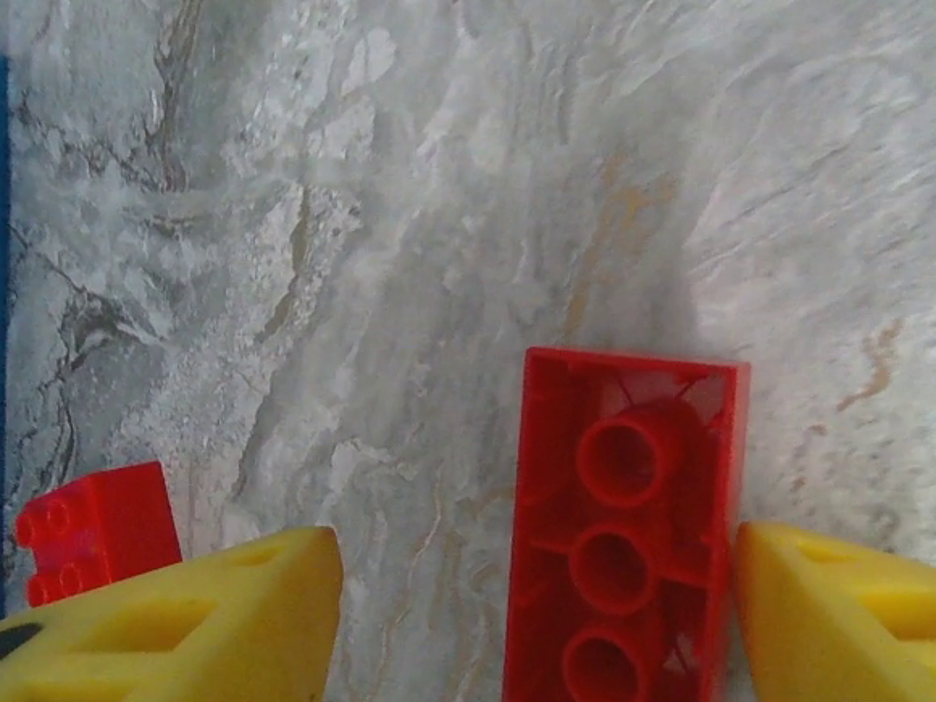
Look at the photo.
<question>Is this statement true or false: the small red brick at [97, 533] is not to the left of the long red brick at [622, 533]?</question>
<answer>false</answer>
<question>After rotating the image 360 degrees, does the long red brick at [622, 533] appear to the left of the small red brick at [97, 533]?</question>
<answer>no</answer>
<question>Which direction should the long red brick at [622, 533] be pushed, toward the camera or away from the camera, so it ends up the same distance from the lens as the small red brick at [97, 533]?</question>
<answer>away from the camera</answer>
